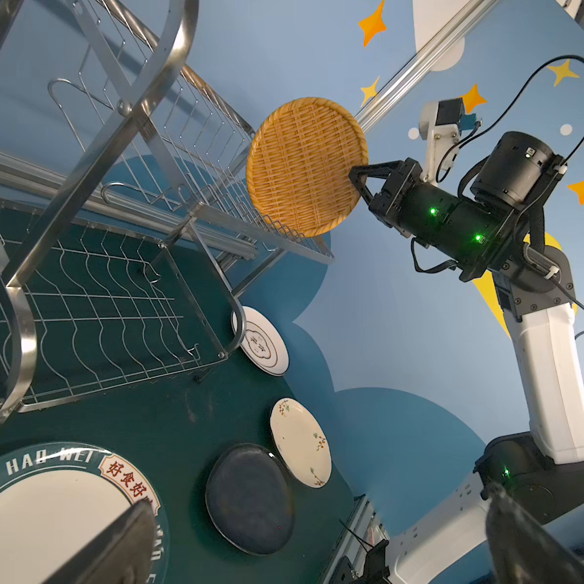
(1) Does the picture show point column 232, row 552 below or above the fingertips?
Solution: In the picture, point column 232, row 552 is below the fingertips.
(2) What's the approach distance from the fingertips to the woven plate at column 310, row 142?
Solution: Estimated 43.9 cm.
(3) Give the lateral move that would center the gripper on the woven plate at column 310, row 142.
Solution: Roughly 0.8 cm to the left for the woven plate at column 310, row 142.
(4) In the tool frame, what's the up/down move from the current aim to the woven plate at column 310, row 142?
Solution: Move 9.6 cm up.
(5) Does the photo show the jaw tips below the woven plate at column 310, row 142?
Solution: Yes.
